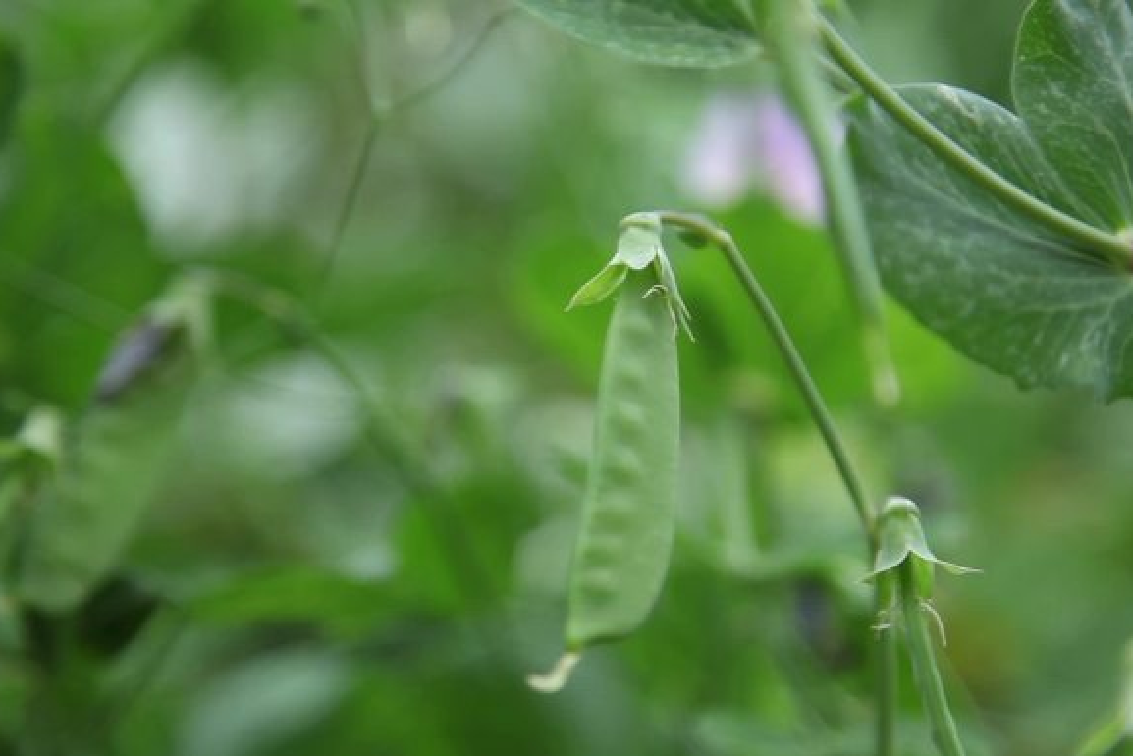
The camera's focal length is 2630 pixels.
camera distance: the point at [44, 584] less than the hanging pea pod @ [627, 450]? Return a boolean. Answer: false
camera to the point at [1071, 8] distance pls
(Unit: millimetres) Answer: 382 mm from the camera.
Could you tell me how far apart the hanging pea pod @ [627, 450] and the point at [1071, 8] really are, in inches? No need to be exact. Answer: About 4 in, straight-line.
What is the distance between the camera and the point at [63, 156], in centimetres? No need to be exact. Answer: Somewhere near 53 cm.
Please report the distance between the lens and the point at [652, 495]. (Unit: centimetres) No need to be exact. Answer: Somewhere near 36 cm.
